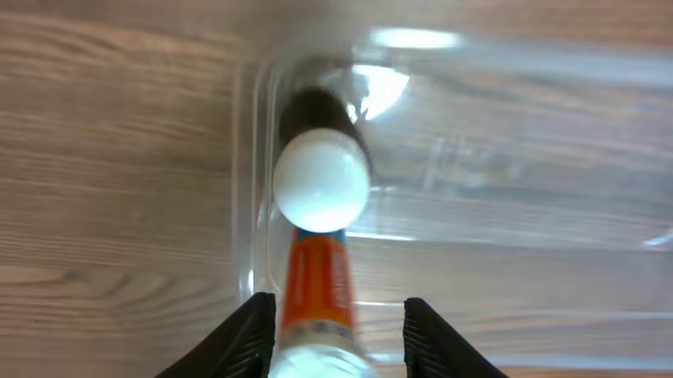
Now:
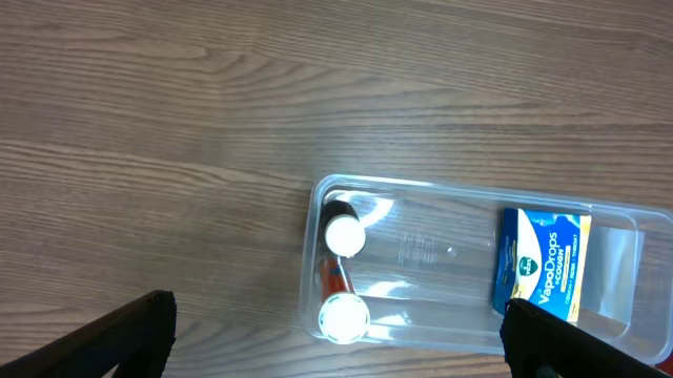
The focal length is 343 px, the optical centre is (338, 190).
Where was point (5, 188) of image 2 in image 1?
out of view
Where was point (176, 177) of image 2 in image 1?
[26, 47]
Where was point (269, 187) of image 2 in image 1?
[203, 62]
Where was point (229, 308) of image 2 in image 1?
[170, 256]
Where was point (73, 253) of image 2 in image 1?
out of view
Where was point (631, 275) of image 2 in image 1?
out of view
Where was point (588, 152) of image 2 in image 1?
out of view
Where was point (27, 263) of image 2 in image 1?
out of view
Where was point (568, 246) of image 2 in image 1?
out of view
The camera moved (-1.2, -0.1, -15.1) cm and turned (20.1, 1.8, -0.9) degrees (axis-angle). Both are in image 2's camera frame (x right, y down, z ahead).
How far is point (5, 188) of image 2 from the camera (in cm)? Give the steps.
In image 1: out of view, so can't triangulate
Depth by eye: about 33.6 cm
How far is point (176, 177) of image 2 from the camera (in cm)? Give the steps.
In image 1: (26, 47)
Lens distortion: small
Corrected for the turn = (26, 47) rotated by (-20.1, -1.8, 0.9) degrees = (33, 168)
Shift in x = 33 - 176 = -143 px
Pixels from centre = 33 - 338 = -305 px
Depth = (focal length * move right - pixels from centre * move ahead) / shift = (343 * (-1.2) - (-305) * (-15.1)) / (-143) = (-411.6 - 4605.5) / (-143) = -5017.1 / (-143) = 35.1 cm
